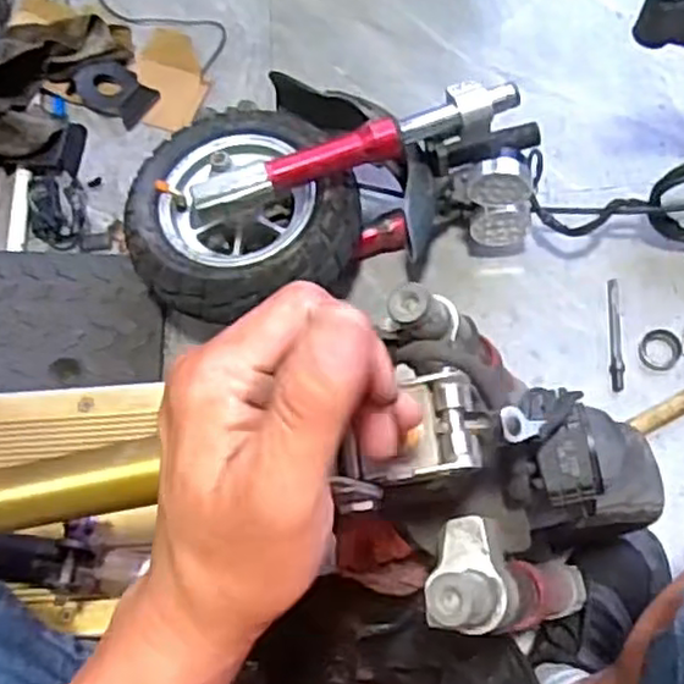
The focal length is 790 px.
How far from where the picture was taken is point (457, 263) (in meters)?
0.935

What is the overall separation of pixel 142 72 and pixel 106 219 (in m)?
0.221

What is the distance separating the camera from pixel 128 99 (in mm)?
1058

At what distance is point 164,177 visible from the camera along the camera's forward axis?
84.7cm

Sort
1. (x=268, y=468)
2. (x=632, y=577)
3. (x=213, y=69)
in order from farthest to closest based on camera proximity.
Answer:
1. (x=213, y=69)
2. (x=632, y=577)
3. (x=268, y=468)

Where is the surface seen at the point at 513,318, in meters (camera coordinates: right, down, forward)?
(0.200, -0.028, 0.909)

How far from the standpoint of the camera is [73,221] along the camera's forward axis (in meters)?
1.005

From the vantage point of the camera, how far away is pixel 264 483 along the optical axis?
0.249 m

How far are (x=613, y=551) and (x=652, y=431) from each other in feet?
0.507

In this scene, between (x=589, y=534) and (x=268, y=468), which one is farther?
(x=589, y=534)

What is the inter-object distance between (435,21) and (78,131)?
501 mm

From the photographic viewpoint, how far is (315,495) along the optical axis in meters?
0.254

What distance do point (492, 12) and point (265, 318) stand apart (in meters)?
0.932

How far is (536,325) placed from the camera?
2.949ft

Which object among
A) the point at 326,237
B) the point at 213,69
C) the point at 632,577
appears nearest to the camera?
the point at 632,577

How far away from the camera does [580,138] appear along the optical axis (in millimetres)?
970

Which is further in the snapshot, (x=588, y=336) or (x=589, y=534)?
(x=588, y=336)

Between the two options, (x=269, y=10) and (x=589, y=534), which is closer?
(x=589, y=534)

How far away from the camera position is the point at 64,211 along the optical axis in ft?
3.309

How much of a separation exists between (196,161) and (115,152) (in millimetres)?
249

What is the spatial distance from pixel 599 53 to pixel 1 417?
32.85 inches

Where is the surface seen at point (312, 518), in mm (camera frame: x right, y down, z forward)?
(-9, 56, 257)

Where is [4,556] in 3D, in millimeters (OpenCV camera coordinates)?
(-254, 161, 628)
